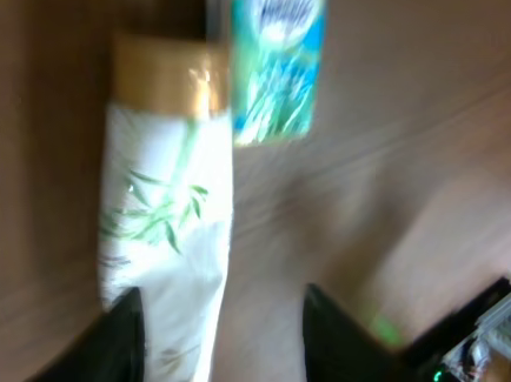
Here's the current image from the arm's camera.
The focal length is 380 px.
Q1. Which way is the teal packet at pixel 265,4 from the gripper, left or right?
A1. I'd say right.

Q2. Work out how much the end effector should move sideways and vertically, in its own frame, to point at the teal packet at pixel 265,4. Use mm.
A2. Move the gripper 16 mm to the right and 65 mm up.

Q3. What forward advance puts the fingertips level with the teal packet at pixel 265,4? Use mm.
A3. About 95 mm.

